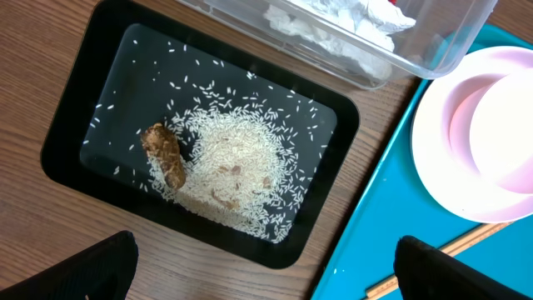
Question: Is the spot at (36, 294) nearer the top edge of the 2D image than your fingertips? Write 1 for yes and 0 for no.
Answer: 0

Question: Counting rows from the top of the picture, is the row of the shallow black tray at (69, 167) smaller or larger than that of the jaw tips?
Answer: smaller

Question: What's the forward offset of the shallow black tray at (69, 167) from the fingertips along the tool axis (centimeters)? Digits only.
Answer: 17.1

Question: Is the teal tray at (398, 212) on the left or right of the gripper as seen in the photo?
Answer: right

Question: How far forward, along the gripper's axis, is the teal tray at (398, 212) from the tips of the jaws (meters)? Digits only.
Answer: 0.176

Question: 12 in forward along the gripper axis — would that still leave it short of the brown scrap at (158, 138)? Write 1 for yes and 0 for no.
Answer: 0

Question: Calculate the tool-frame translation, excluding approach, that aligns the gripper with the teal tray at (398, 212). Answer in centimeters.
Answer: 15.1 right, then 12.7 down

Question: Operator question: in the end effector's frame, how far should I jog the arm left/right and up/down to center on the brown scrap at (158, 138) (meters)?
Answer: 0.108 left, then 0.036 down

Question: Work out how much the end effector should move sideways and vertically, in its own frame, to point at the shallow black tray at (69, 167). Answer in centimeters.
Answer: 20.6 left, then 6.7 down

